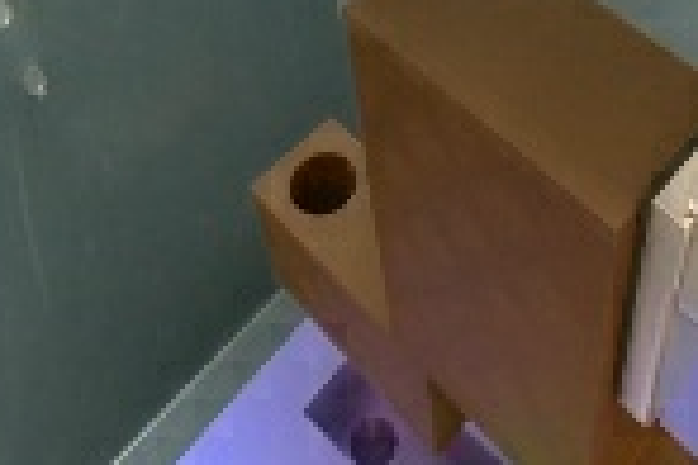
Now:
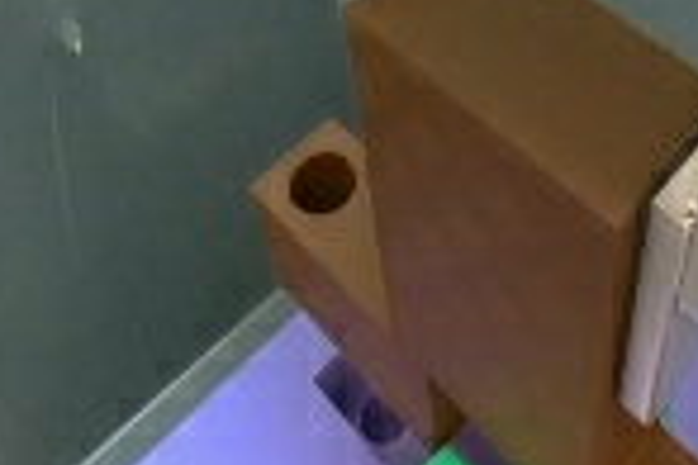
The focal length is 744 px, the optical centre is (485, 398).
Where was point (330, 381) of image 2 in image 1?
[319, 410]
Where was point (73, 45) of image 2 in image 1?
[36, 89]
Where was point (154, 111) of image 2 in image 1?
[121, 150]
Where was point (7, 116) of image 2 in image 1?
out of view
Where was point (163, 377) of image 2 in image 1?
[141, 417]
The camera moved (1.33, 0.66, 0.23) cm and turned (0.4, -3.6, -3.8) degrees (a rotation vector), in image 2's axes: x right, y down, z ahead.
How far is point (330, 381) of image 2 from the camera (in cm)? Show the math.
In image 1: (319, 410)
Lens distortion: small
Without the rotation = (319, 410) rotated by (-0.4, 3.6, 3.8) degrees = (367, 406)
Shift in x = 367 - 330 = 37 px
Pixels from centre = 367 - 485 = -118 px
Depth = (focal length · move right - pixels from centre · move ahead) / shift = (744 · 1.33 - (-118) · 0.23) / 37 = (989.52 - (-27.14)) / 37 = 1016.66 / 37 = 27.5 cm
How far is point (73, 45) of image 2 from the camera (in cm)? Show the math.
In image 1: (36, 89)
Lens distortion: small, but non-square pixels can throw off triangulation
Depth ≈ 27.3 cm
